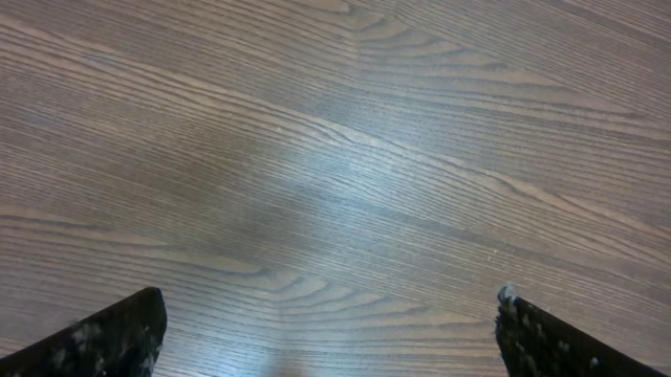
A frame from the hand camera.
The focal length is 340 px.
[request] What distance separates the spot at column 137, row 114 from the camera?
[reply] It's about 0.328 m away.
[request] Give me the depth of the spot at column 158, row 52.
[reply] Close to 0.328 m.
[request] How far is the spot at column 480, row 189 located from the spot at column 157, row 208?
[reply] It's about 0.340 m.
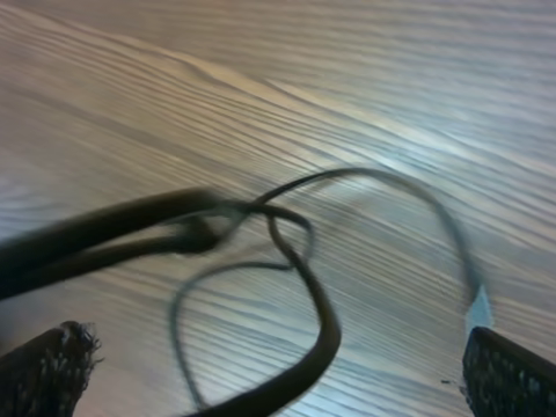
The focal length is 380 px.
[request] What distance separates the spot at column 458, row 328 from the camera?
[reply] It's about 0.254 m away.
[request] Give me the depth of the spot at column 126, row 163.
[reply] Close to 0.334 m.
[request] How far is the spot at column 268, row 355 located from the spot at column 105, row 94?
[reply] It's about 0.267 m.
